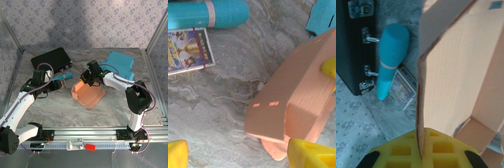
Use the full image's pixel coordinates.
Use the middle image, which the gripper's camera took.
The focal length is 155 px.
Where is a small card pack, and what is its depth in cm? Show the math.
Position in the image: (177, 46)
Opposite edges: (173, 31), (182, 72)
Apparent size = √((182 - 173)² + (72 - 31)²) = 42 px
Physical size ≈ 5.7 cm
Depth = focal length · physical size / apparent size = 155 · 5.7 / 42 = 21.0 cm
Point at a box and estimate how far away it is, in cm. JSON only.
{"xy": [300, 93], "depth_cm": 19.1}
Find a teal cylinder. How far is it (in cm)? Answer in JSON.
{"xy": [177, 14], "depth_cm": 20.0}
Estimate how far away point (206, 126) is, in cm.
24.1
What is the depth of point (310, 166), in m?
0.066
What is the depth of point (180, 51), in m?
0.213
